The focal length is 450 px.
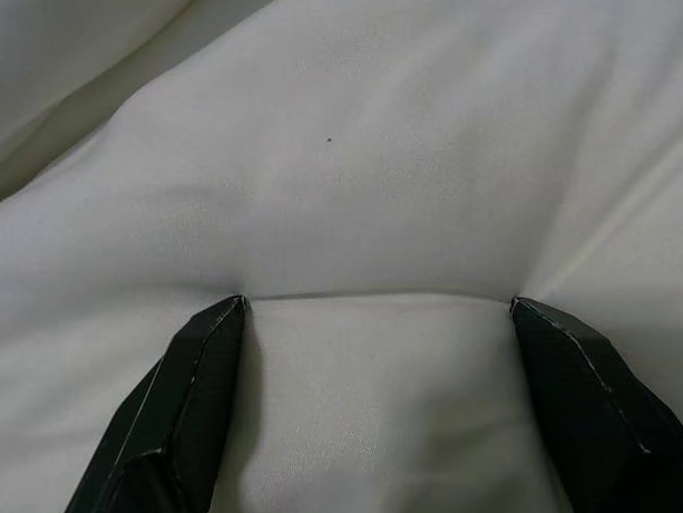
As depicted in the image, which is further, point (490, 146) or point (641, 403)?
point (490, 146)

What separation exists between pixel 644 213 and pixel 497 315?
0.04 meters

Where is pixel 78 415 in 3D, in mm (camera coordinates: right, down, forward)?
(-59, 36, 101)

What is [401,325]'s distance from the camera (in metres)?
0.10

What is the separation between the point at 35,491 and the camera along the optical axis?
101mm

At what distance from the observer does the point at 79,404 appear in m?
0.10

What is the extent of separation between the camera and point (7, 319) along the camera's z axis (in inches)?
4.31

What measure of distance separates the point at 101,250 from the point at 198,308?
0.03 metres

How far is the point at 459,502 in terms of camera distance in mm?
83

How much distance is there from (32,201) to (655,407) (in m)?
0.14

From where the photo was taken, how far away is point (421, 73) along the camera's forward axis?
0.10 meters

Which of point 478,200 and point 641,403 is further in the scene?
point 478,200

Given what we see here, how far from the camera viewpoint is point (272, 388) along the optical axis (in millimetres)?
94

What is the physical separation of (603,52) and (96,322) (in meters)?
0.14

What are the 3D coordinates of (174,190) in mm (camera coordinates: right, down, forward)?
(-37, -14, 98)

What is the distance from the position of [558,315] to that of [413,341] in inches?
1.16

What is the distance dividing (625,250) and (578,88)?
39 mm

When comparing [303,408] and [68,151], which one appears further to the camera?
[68,151]

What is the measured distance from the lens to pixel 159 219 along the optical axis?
9.7cm

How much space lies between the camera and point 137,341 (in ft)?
0.34

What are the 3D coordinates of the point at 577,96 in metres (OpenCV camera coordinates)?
(0.055, -0.037, 0.103)
